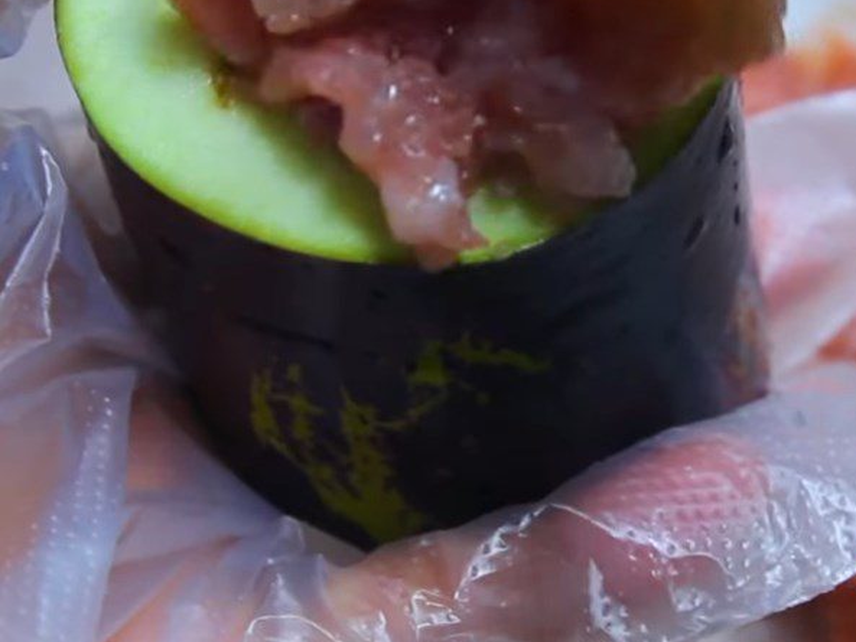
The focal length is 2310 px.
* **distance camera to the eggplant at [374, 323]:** 22 cm
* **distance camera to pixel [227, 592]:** 24 cm
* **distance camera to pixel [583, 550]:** 23 cm
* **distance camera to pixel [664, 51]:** 22 cm
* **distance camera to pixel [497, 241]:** 22 cm
